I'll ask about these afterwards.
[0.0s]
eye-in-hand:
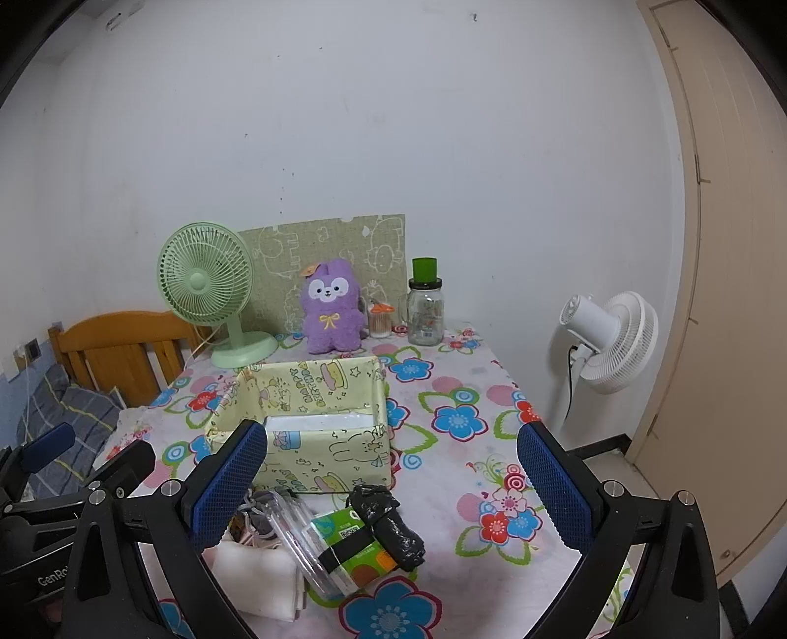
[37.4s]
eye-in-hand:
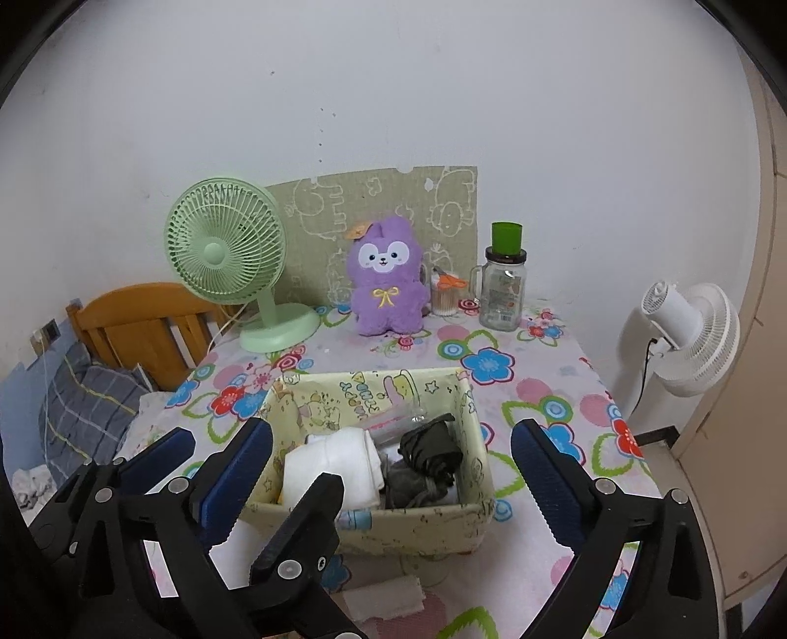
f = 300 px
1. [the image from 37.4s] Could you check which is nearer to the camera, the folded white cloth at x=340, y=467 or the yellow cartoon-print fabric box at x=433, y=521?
the yellow cartoon-print fabric box
